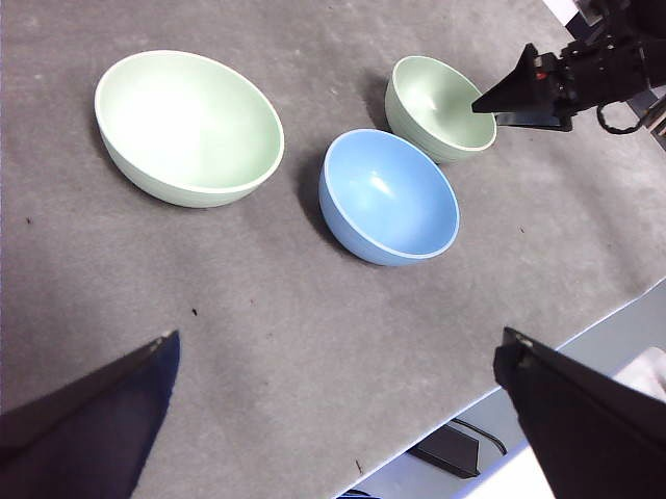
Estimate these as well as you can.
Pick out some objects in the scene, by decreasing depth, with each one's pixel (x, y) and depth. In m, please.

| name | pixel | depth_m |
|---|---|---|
| light green bowl | [428, 102] | 0.597 |
| blue bowl | [383, 199] | 0.476 |
| light green bowl | [186, 129] | 0.406 |

